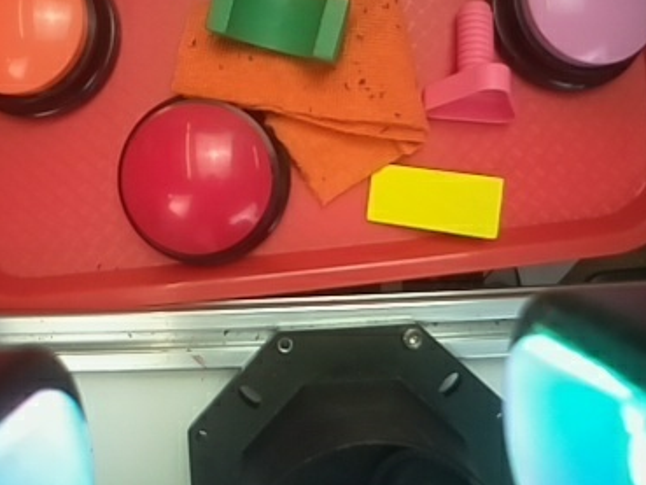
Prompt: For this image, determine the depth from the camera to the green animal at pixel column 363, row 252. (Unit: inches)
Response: Not in the image.

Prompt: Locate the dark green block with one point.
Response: column 279, row 14

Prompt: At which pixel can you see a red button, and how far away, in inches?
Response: column 200, row 174, 10.5 inches

